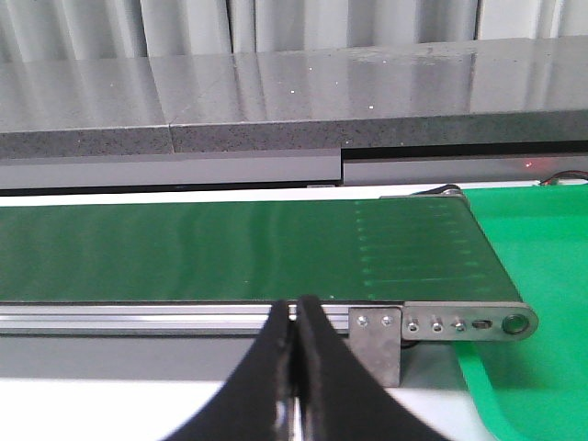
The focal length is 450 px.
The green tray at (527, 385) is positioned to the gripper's right.
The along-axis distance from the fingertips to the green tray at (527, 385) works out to 15 cm.
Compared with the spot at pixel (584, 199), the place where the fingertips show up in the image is lower.
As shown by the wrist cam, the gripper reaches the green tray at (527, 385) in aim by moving down.
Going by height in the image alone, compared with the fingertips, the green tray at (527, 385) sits lower.
